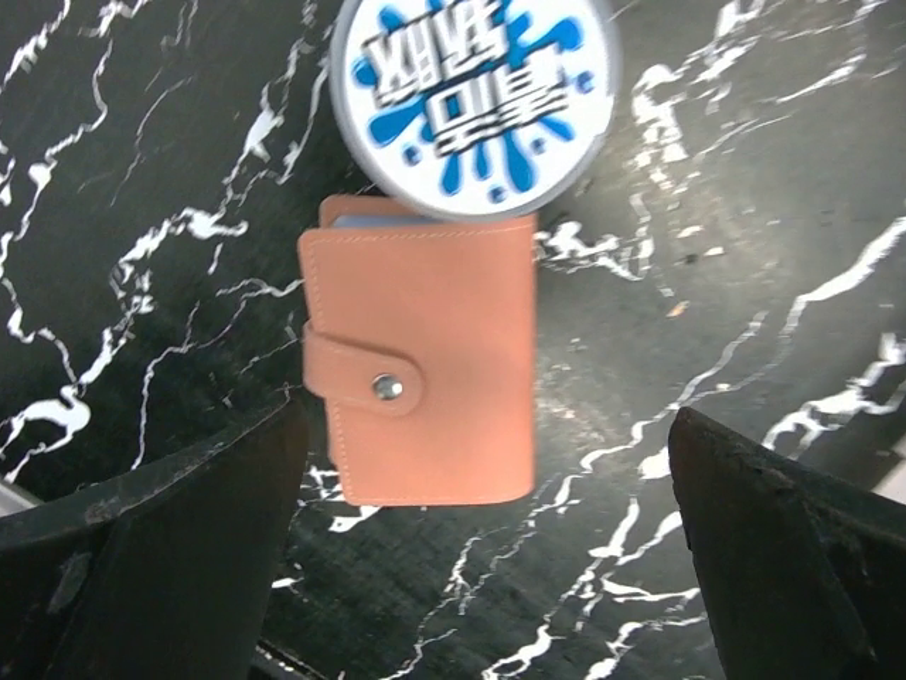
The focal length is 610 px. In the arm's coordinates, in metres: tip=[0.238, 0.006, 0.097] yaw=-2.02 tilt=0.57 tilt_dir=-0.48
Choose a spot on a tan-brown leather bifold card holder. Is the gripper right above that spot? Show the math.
Tan-brown leather bifold card holder: pixel (418, 284)
Spot straight below the gripper: (482, 344)
Gap right in the image: about -0.020 m
Gap up in the image: about 0.021 m
Image right, in the arm's axes = (cos(yaw), sin(yaw)) = (cos(-2.02), sin(-2.02)) = (-0.434, -0.901)
Image up, in the arm's axes = (-sin(yaw), cos(yaw)) = (0.901, -0.434)
Move = gap right * image right + gap up * image up = -0.020 * (-0.434, -0.901) + 0.021 * (0.901, -0.434) = (0.028, 0.009) m
New position = tip + move = (0.238, 0.006) + (0.028, 0.009) = (0.266, 0.015) m
Distance to move = sqrt(0.028^2 + 0.009^2) = 0.029 m
Lined up (within 0.02 m)? 0.029 >= 0.02, so no
